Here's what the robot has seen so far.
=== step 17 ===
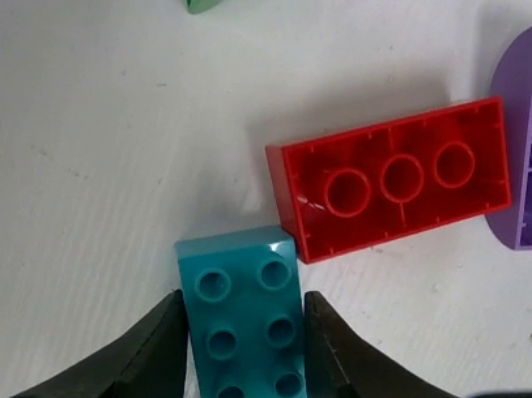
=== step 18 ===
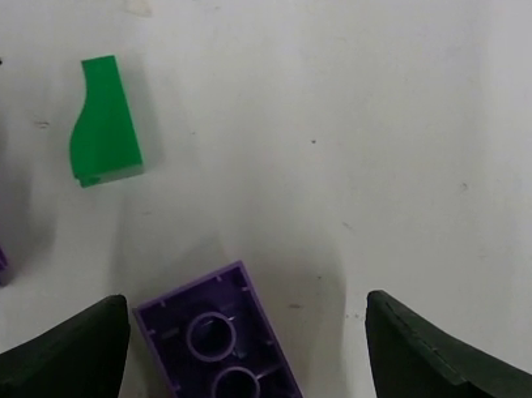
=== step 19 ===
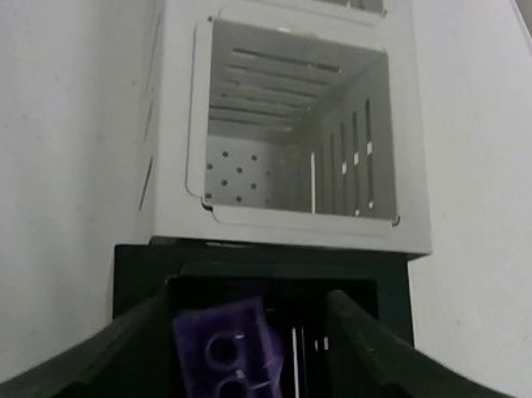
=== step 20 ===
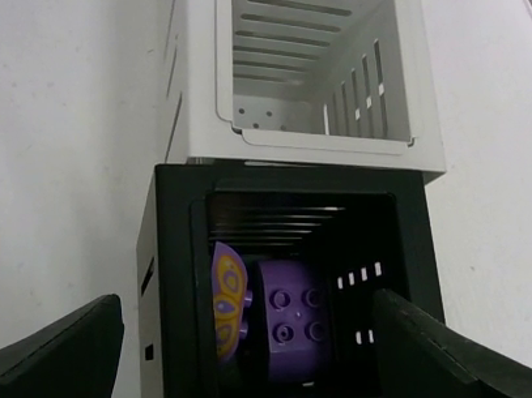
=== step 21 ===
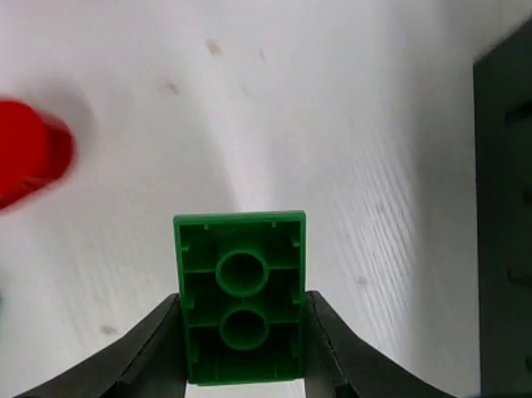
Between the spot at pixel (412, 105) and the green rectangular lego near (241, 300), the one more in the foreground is the green rectangular lego near (241, 300).
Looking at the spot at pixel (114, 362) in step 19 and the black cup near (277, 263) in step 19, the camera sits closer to the spot at pixel (114, 362) in step 19.
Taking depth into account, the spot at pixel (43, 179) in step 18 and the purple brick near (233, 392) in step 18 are 3.2 in apart.
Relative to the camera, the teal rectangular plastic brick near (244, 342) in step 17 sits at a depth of 5.4 in.
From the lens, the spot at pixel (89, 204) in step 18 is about 6.0 in away.
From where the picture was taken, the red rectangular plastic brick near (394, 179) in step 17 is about 5.7 in away.
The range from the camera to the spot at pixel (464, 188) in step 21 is 9.4 in.
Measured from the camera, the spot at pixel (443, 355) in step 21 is 9.4 in away.
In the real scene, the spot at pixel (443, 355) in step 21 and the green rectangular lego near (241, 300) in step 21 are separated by 5.6 in, point to point.
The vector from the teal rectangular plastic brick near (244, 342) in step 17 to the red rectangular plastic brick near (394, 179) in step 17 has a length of 2.4 in.
